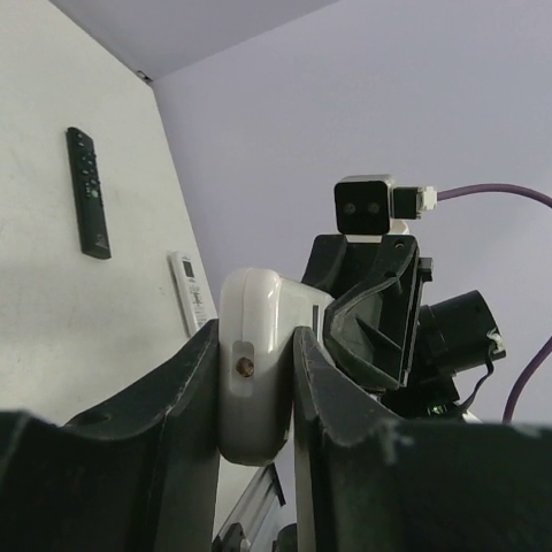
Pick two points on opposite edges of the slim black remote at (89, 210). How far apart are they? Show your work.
True span ≈ 15.1 cm
Edges: (77, 129), (97, 258)
Span in pixels = sqrt((97 - 77)^2 + (258 - 129)^2) = 131 px
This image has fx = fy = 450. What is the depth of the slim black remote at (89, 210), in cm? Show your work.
Distance from the camera = focal length * true span / span in pixels = 450 * 15.1 / 131 = 51.9 cm
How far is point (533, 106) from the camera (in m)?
0.695
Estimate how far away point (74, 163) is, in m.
0.495
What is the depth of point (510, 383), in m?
0.696
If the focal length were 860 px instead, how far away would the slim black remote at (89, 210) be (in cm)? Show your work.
Distance from the camera = focal length * true span / span in pixels = 860 * 15.1 / 131 = 99.1 cm
